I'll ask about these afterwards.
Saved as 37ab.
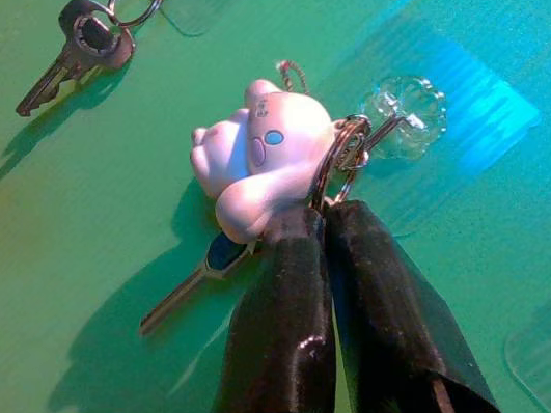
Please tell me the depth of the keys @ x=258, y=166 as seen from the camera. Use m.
I'd say 0.104 m.

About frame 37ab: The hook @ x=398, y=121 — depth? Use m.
Approximately 0.119 m.

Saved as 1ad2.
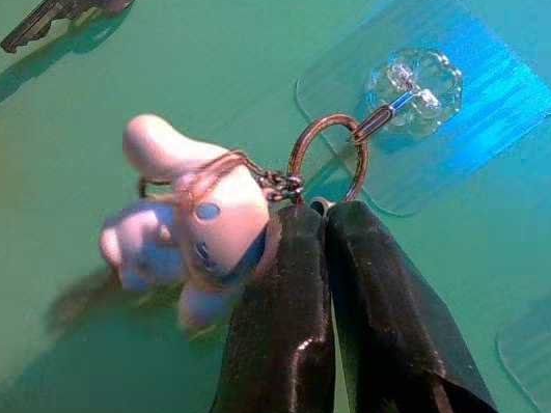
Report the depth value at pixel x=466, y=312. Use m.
The camera is 0.106 m from pixel x=466, y=312.

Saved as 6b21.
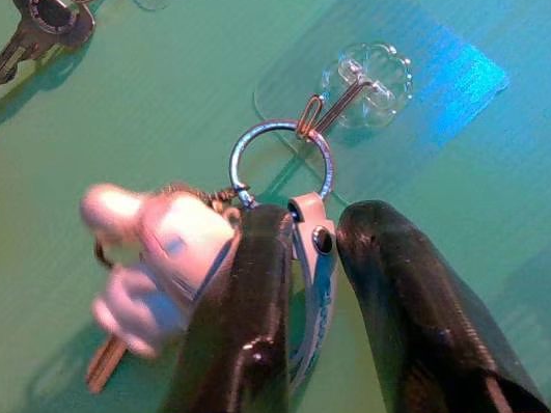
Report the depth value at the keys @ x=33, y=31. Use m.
Its depth is about 0.151 m.

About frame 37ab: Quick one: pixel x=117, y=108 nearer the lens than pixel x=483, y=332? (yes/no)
no

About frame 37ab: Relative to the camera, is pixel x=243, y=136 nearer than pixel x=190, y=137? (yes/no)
yes

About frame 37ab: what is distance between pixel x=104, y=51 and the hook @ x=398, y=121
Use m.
Estimated: 0.109 m.

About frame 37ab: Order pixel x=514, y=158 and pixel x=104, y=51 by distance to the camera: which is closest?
Pixel x=514, y=158 is the nearer one.

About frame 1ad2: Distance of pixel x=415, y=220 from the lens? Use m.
Maybe 0.112 m.

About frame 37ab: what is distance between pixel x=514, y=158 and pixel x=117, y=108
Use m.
Looks like 0.134 m.

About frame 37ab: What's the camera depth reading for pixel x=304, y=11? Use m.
0.137 m from the camera.

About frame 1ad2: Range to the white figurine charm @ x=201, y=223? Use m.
It's about 0.090 m away.

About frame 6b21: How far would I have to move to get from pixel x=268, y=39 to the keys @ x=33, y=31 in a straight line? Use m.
0.088 m or so.

